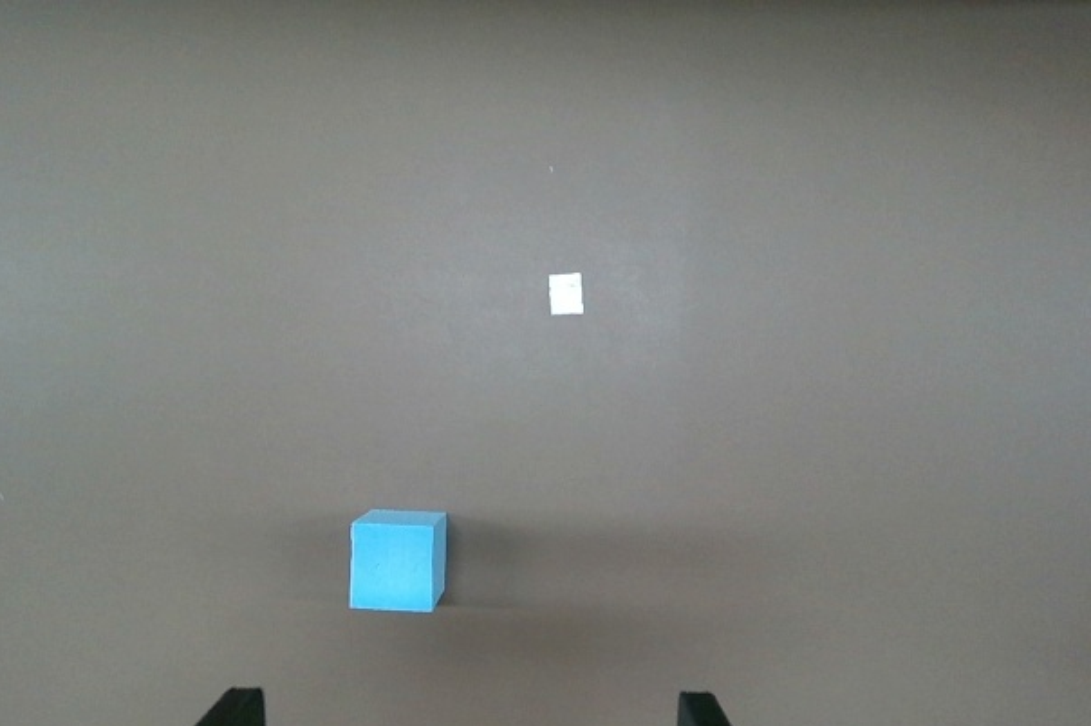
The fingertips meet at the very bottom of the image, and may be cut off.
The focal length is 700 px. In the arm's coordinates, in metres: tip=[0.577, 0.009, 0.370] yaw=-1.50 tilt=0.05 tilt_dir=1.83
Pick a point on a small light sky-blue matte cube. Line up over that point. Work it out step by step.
Small light sky-blue matte cube: at (398, 546)
Where the gripper would land: (527, 474)
Gap right in the picture ≈ -0.088 m
Gap up in the picture ≈ -0.039 m
Picture right, in the arm's axes = (cos(yaw), sin(yaw)) = (cos(-1.50), sin(-1.50)) = (0.071, -0.997)
Picture up, in the arm's axes = (-sin(yaw), cos(yaw)) = (0.997, 0.071)
Move = gap right * picture right + gap up * picture up = -0.088 * (0.071, -0.997) + (-0.039) * (0.997, 0.071) = (-0.045, 0.085) m
New position = tip + move = (0.577, 0.009) + (-0.045, 0.085) = (0.532, 0.094) m
Distance to move = sqrt((-0.045)^2 + 0.085^2) = 0.096 m
Lined up before moving (within 0.02 m)? 0.096 >= 0.02, so no
